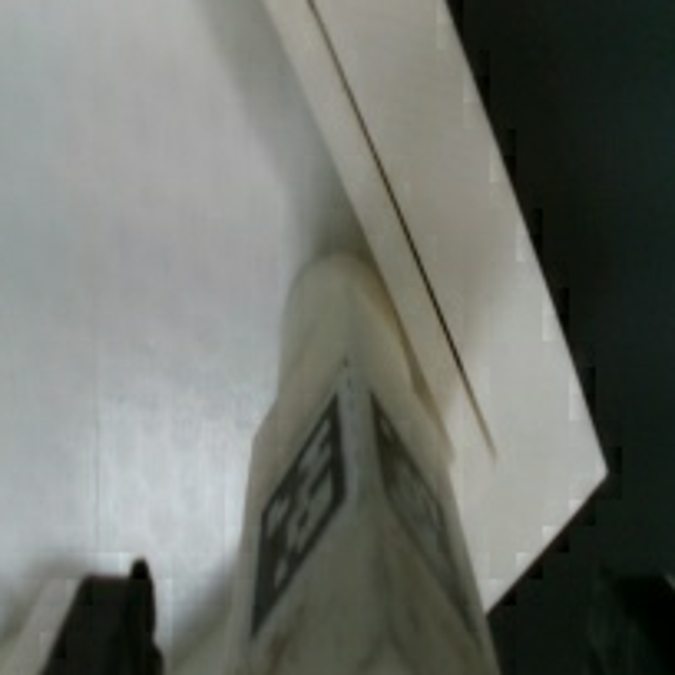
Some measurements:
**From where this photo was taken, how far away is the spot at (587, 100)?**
14cm, roughly.

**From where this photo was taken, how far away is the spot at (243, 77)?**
13cm, roughly.

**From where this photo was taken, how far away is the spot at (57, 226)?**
13cm, roughly.

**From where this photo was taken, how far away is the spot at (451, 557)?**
9cm, roughly.

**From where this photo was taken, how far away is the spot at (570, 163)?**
14cm, roughly.

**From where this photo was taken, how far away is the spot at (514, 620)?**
17cm, roughly.

